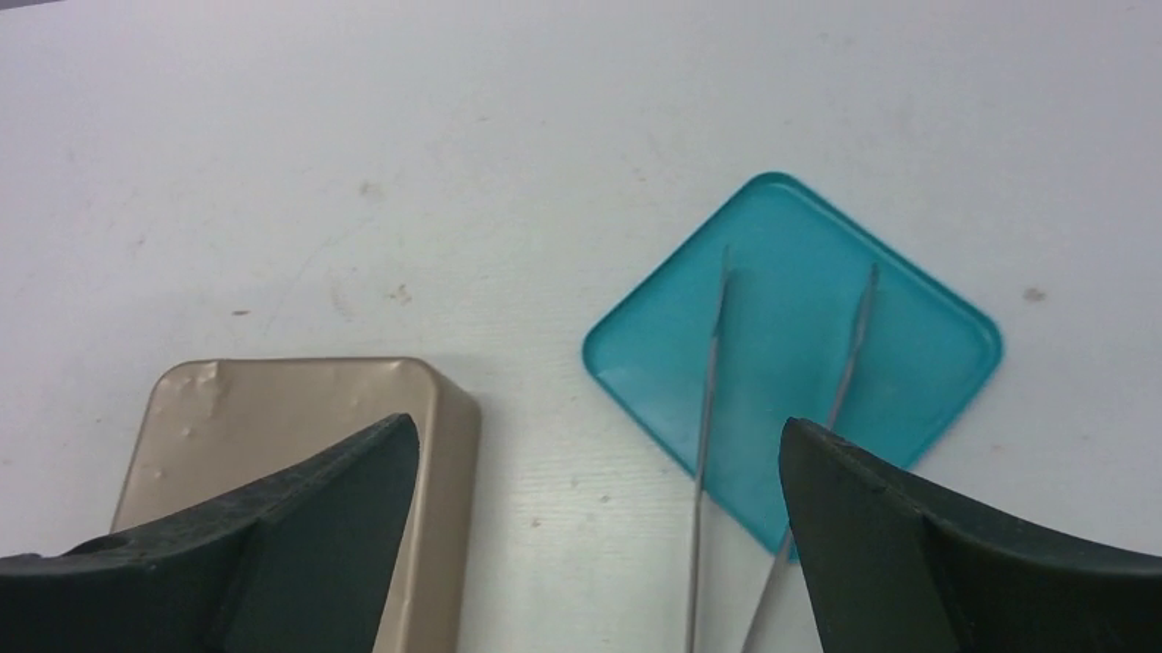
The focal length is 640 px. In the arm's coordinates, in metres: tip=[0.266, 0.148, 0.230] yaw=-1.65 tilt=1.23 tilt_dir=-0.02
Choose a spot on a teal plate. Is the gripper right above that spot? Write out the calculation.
Teal plate: at (806, 253)
Where the gripper would land: (670, 522)
Gap right in the picture ≈ 0.091 m
Gap up in the picture ≈ 0.163 m
Picture right, in the arm's axes = (cos(yaw), sin(yaw)) = (cos(-1.65), sin(-1.65)) = (-0.079, -0.997)
Picture up, in the arm's axes = (-sin(yaw), cos(yaw)) = (0.997, -0.079)
Move = gap right × picture right + gap up × picture up = 0.091 × (-0.079, -0.997) + 0.163 × (0.997, -0.079) = (0.155, -0.104) m
Target = tip + move = (0.266, 0.148) + (0.155, -0.104) = (0.421, 0.044) m
Distance to move = √(0.155² + (-0.104)²) = 0.187 m
Lined up (within 0.02 m)? 0.187 ≥ 0.02, so no
